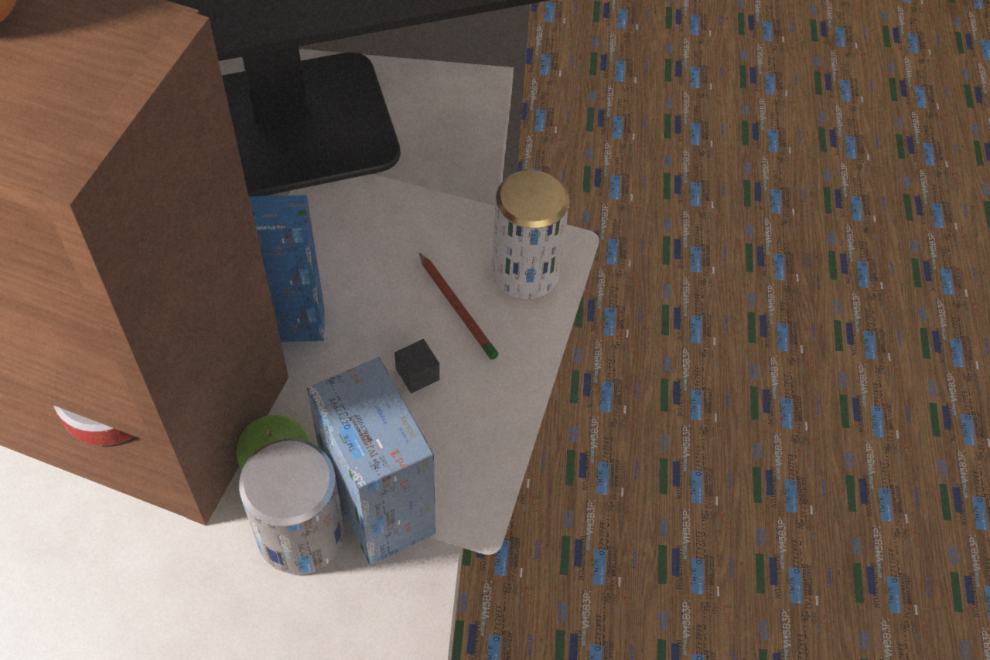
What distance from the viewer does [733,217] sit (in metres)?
2.426

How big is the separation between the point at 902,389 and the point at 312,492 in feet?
5.167

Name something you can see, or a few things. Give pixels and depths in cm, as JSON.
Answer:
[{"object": "can", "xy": [293, 505], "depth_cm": 91.9}, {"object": "pencil", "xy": [459, 307], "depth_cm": 114.2}]

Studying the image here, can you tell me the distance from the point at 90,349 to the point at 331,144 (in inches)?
15.82

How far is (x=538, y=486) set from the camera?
2.093 metres

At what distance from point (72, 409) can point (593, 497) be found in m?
1.289

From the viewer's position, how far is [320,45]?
152.0 cm

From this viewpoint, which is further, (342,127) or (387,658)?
(342,127)

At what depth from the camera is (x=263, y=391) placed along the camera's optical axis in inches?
41.43

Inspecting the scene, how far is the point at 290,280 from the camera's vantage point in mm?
1041

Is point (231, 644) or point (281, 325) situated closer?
point (231, 644)

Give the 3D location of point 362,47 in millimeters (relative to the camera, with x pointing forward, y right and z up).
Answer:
(1516, -167, 356)

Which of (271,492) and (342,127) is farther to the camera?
(342,127)

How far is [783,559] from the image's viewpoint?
2.036m

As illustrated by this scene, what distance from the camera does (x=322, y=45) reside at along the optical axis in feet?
4.982

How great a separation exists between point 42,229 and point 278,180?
16.37 inches

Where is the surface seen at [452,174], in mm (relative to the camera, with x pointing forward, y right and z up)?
(1242, -44, 161)

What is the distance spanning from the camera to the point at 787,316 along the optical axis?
2.302 meters
